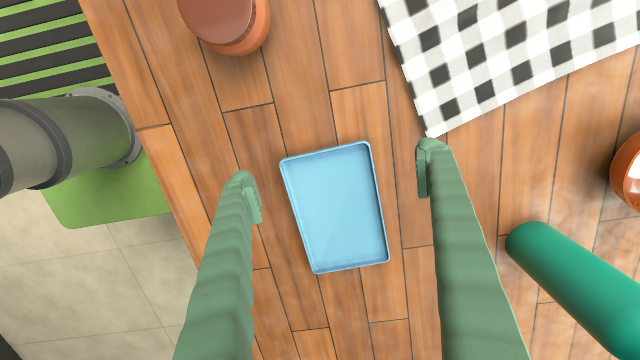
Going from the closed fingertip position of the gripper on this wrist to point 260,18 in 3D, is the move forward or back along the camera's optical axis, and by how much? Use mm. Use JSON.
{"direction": "forward", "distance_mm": 67}

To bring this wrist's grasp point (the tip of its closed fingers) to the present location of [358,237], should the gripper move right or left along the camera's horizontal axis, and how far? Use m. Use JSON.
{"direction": "right", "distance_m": 0.054}

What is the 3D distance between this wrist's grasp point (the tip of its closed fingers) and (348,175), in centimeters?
17.3

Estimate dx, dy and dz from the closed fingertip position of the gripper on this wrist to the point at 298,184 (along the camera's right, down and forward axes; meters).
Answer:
(-0.047, 0.012, 0.178)

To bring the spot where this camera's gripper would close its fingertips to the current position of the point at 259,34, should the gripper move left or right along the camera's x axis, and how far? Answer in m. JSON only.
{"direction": "left", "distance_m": 0.086}

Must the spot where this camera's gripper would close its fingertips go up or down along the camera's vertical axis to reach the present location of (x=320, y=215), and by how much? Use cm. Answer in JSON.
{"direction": "down", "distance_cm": 6.4}

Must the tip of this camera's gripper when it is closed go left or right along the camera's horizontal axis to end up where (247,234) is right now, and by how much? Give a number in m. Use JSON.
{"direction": "left", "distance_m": 0.058}

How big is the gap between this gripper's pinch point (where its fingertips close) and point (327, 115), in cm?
16.7

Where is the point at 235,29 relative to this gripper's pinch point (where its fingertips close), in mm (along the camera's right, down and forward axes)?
(-106, -161, 48)

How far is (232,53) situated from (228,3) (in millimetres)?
56

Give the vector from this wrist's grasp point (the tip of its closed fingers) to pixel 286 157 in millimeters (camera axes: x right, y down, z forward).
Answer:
(-64, -30, 161)

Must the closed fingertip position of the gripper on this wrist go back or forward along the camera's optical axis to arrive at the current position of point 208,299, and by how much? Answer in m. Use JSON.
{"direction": "back", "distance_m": 0.140}

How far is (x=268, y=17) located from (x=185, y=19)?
0.095 m

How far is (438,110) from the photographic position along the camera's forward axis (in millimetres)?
363

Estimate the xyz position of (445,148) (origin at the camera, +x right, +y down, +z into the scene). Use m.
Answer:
(0.096, -0.024, 0.196)

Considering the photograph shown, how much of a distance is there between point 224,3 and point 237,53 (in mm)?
56

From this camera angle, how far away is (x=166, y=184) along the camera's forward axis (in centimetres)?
42.2

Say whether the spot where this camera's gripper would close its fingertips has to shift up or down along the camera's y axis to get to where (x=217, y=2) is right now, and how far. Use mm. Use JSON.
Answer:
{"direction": "up", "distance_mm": 185}

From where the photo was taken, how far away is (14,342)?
169.0 cm

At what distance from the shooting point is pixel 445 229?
0.104 metres
